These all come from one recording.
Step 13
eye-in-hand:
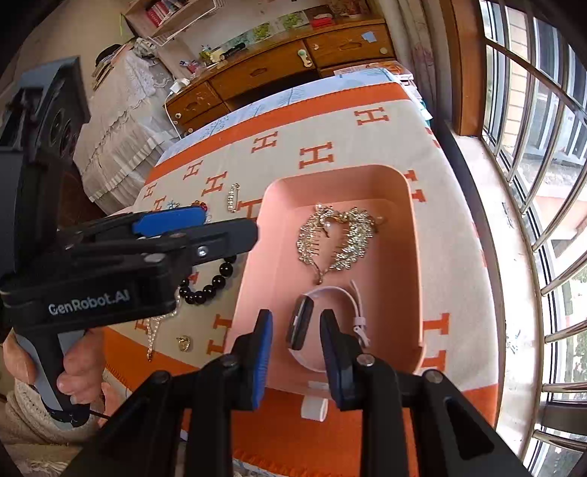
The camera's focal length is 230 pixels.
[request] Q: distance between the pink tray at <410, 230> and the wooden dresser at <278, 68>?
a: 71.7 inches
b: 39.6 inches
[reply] b: 39.6 inches
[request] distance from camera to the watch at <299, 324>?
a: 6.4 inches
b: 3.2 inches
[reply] a: 6.4 inches
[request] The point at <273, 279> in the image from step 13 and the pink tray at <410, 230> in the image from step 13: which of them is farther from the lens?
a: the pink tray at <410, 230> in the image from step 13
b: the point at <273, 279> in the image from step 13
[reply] b: the point at <273, 279> in the image from step 13
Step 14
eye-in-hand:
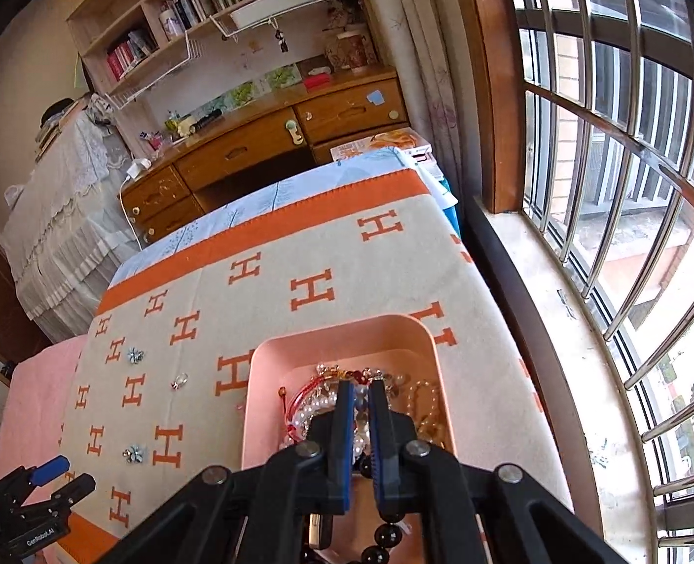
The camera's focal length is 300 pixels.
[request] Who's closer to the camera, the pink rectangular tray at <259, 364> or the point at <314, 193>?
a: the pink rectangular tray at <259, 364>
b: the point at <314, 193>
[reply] a: the pink rectangular tray at <259, 364>
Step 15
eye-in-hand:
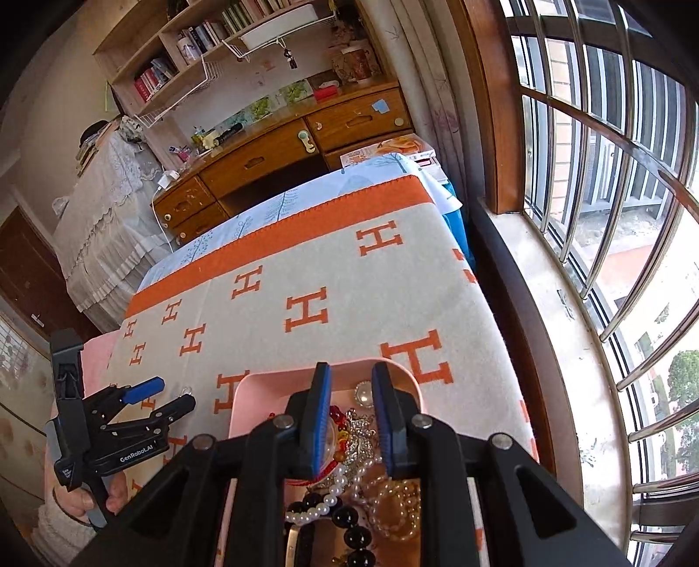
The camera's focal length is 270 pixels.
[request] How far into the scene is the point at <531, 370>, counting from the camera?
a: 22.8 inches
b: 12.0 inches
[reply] a: 22.8 inches
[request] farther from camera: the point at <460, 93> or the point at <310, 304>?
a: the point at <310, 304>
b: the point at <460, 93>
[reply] b: the point at <460, 93>
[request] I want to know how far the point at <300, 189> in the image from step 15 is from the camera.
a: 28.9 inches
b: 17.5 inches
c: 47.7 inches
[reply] b: 17.5 inches
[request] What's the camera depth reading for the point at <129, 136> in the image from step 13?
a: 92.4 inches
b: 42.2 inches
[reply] b: 42.2 inches
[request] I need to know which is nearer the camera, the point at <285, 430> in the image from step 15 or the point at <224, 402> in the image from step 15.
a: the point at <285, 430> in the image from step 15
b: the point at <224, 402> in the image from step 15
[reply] a: the point at <285, 430> in the image from step 15
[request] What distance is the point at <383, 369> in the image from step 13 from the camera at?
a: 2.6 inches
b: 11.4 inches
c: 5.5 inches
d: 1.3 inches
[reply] a: 2.6 inches
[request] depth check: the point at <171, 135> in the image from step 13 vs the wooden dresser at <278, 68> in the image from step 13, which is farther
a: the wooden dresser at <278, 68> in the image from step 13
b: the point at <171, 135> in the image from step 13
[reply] b: the point at <171, 135> in the image from step 13
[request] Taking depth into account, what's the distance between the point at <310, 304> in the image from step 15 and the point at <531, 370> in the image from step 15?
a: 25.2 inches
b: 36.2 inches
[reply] a: 25.2 inches
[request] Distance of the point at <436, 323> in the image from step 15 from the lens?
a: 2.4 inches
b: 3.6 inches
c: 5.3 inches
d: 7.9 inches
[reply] d: 7.9 inches
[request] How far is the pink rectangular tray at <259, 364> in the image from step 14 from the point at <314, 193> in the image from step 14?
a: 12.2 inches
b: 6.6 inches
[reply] a: 12.2 inches
